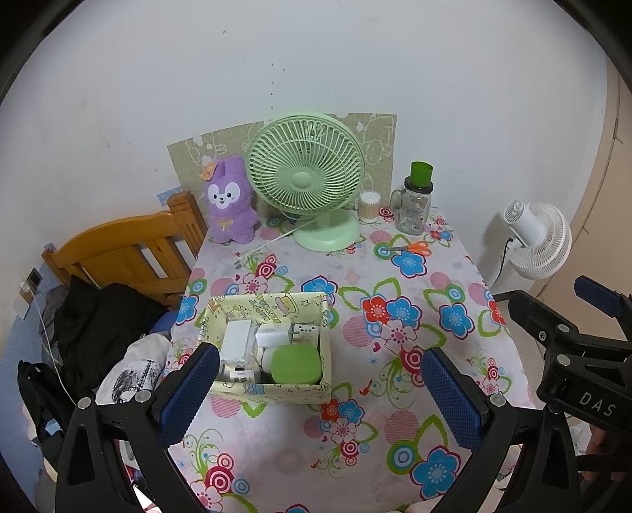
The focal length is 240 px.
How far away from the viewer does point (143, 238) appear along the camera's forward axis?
638 millimetres

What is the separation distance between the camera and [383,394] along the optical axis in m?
0.348

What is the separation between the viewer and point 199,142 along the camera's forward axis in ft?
1.634

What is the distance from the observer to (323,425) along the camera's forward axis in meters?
0.323

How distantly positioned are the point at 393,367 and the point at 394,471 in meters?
0.180

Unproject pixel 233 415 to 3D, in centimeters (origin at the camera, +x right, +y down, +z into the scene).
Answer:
(-14.1, 23.2, 33.7)

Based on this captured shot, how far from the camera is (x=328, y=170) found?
0.378 metres

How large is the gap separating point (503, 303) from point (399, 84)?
1429 millimetres

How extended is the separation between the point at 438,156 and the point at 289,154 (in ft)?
1.537

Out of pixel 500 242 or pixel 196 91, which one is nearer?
pixel 196 91

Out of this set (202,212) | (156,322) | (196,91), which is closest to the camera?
(196,91)

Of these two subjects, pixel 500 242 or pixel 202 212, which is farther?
pixel 500 242

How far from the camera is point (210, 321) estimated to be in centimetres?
36.4

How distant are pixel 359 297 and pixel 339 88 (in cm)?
47.9

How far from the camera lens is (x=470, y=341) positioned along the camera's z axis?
1.273 ft

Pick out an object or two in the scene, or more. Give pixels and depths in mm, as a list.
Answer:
- yellow patterned box [273, 389]: 278 mm
- purple plush toy [229, 201]: 546 mm
- green desk fan [306, 180]: 392 mm
- green rounded case [296, 365]: 333 mm

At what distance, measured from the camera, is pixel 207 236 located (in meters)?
0.659

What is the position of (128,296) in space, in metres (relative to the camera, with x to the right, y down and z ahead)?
(-0.772, 0.084, 0.766)
